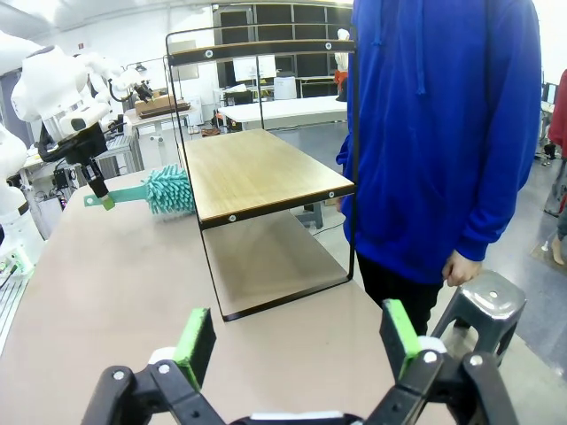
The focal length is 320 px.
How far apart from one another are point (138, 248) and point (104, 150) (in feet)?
0.694

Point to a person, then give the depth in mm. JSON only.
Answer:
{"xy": [443, 133], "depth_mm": 426}

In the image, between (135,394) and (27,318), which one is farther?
(27,318)

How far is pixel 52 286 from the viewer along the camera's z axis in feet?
1.647

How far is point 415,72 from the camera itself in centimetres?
42.1

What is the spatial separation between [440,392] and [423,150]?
44.1 centimetres

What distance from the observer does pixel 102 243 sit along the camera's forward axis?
2.087ft

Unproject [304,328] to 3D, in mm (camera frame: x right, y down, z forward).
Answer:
(28, 147, 413)

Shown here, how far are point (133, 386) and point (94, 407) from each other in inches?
0.65

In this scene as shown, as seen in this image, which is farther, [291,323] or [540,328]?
[540,328]

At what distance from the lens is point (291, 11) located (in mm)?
6423

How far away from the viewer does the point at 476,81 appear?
1.191 ft

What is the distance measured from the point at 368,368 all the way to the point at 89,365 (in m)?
0.370

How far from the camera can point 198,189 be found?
0.436 meters

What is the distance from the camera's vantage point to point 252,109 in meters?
2.083

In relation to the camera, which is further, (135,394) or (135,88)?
(135,88)

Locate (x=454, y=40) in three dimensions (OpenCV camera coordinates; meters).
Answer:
(0.239, -0.250, 0.353)

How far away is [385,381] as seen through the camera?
0.324m
